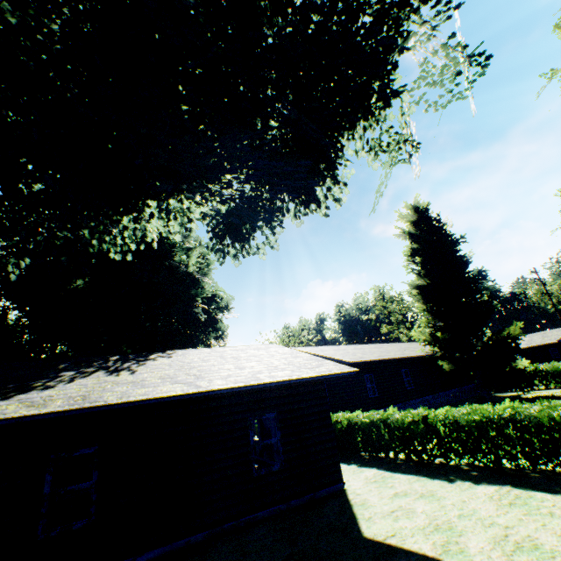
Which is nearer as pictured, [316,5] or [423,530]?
[316,5]

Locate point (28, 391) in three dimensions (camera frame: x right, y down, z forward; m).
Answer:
(-6.59, 2.90, 7.34)

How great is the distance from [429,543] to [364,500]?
2.84 meters

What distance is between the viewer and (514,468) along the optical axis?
28.8 ft

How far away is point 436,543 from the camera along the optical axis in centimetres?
565

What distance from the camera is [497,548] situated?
521cm

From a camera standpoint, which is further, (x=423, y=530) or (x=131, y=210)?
(x=131, y=210)

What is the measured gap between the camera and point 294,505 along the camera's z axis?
8.37 m

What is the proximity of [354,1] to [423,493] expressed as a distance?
13.3 m

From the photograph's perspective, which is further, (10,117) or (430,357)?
(430,357)

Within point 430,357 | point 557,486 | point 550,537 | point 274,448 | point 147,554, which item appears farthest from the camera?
point 430,357

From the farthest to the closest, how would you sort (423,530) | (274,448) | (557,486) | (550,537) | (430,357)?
(430,357), (274,448), (557,486), (423,530), (550,537)

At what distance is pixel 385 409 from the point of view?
21062mm

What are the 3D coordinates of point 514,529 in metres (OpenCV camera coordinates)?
(4.74, 5.05, 5.68)

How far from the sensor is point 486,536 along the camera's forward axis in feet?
18.4

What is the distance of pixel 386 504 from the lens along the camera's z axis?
304 inches

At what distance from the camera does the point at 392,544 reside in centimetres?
583

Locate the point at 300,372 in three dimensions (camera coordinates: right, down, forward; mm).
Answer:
(655, 3070, 9312)

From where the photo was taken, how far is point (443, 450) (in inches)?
389

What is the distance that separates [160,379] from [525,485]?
1053cm

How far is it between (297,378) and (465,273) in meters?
24.8

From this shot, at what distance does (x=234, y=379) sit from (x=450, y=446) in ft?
25.6

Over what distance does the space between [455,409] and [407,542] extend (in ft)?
18.2
